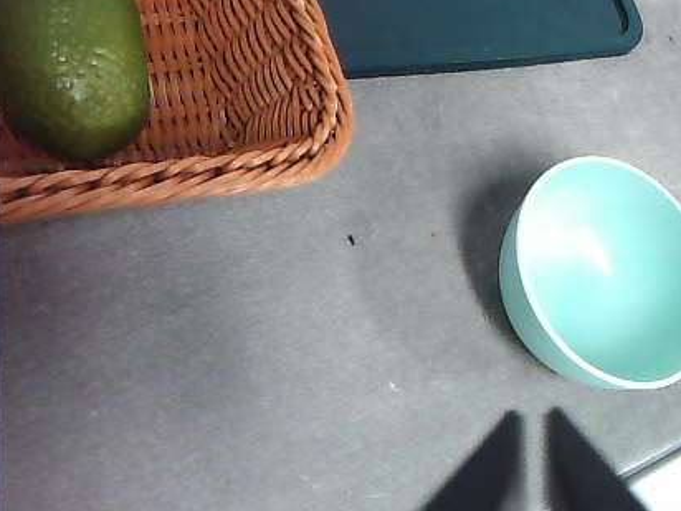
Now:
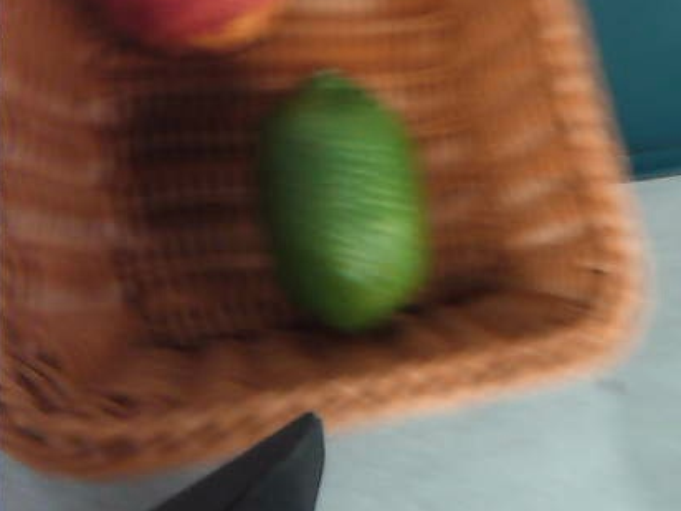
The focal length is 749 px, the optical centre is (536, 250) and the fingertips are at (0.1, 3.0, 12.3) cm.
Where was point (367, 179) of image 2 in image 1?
[89, 12]
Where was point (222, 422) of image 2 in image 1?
out of view
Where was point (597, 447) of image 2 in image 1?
[336, 287]
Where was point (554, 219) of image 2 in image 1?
[273, 74]
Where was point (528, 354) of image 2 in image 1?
[254, 161]
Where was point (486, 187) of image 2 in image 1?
[214, 63]
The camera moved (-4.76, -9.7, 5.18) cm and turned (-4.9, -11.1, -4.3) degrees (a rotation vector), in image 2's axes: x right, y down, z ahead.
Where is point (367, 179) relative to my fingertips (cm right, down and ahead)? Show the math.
Match in image 1: (89, 12)
Lens distortion: small
Corrected for the turn = (89, 12) rotated by (4.9, 11.1, 4.3) degrees = (277, -62)
Parallax in y = -62 - 179 = -241 px
Pixels from centre = -62 - 250 = -312 px
Depth = (focal length * move down - pixels from centre * move ahead) / parallax = (749 * (-9.7) - (-312) * 5.18) / (-241) = (-7265.3 - (-1616.16)) / (-241) = -5649.14 / (-241) = 23.4 cm
Right of the camera = (x - centre x) * depth / focal length = (367 - 536) * 23.4 / 749 = -5.3 cm
Down from the camera = (y - centre y) * depth / focal length = (179 - 250) * 23.4 / 749 = -2.2 cm
From the fingertips = (right, down, depth) - fingertips = (-5.3, -2.2, 23.4) - (0.1, 3.0, 12.3) = (-5.4, -5.2, 11.1) cm
Between the fingers? no
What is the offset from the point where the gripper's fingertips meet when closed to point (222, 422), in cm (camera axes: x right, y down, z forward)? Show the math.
Match in image 1: out of view, so can't triangulate
Depth by eye: about 20.8 cm
Right of the camera = (x - centre x) * depth / focal length = (222 - 536) * 20.8 / 749 = -8.7 cm
Down from the camera = (y - centre y) * depth / focal length = (422 - 250) * 20.8 / 749 = 4.8 cm
From the fingertips = (right, down, depth) - fingertips = (-8.7, 4.8, 20.8) - (0.1, 3.0, 12.3) = (-8.8, 1.8, 8.5) cm
Between the fingers? no
